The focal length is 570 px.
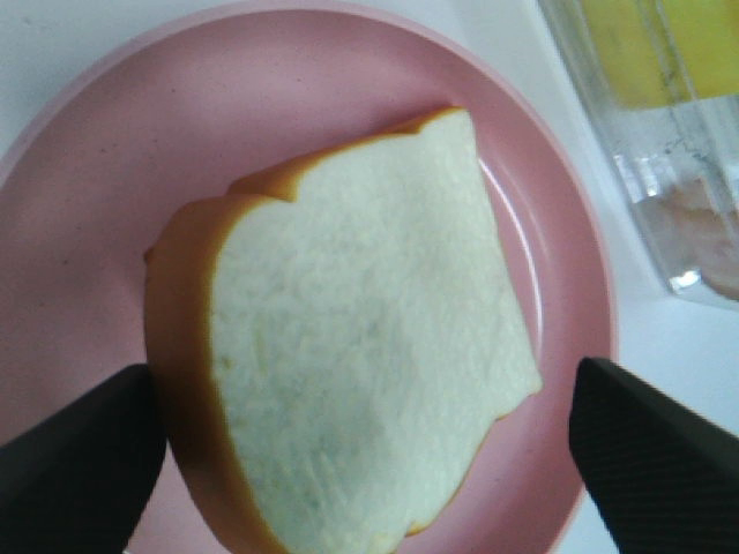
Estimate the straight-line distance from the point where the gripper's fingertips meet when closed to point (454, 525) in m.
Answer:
0.118

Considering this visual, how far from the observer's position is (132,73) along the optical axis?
15.2 cm

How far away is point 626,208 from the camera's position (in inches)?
10.40

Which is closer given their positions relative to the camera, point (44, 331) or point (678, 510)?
point (678, 510)

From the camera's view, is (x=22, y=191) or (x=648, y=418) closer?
(x=648, y=418)

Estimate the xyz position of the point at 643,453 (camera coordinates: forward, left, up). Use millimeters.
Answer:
(95, -46, -33)

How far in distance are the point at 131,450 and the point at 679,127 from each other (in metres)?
0.216

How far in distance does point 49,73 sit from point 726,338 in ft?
1.037

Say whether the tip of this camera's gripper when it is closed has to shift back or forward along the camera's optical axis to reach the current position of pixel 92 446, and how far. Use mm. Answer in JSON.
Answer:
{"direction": "back", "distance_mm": 30}

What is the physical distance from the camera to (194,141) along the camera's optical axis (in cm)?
17.6

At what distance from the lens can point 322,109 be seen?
19.3 centimetres

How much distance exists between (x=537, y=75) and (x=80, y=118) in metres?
0.179

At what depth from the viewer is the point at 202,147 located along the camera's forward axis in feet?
0.583

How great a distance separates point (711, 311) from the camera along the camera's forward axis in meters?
0.287

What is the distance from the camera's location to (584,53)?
0.244 meters

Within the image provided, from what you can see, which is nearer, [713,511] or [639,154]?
[713,511]

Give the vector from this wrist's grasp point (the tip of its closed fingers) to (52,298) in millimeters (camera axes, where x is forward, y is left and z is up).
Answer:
(38, 87, 19)

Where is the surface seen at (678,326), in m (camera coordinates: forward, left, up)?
(0.277, -0.150, -0.036)

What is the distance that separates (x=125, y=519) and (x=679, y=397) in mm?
260

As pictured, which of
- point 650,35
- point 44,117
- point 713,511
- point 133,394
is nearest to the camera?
point 713,511

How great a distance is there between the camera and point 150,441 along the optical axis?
11.3cm

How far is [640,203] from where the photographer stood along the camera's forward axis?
26.2 cm

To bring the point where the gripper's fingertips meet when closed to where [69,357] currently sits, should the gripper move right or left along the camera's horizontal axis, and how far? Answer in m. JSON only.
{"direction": "left", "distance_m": 0.084}

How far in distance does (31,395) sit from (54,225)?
0.046m

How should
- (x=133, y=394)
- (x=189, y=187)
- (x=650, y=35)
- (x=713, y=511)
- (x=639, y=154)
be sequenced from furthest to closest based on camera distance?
(x=639, y=154) → (x=650, y=35) → (x=189, y=187) → (x=133, y=394) → (x=713, y=511)

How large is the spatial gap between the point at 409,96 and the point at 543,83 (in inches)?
3.10

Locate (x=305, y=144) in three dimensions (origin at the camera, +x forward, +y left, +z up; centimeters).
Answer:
(19.2, 2.1, 3.6)
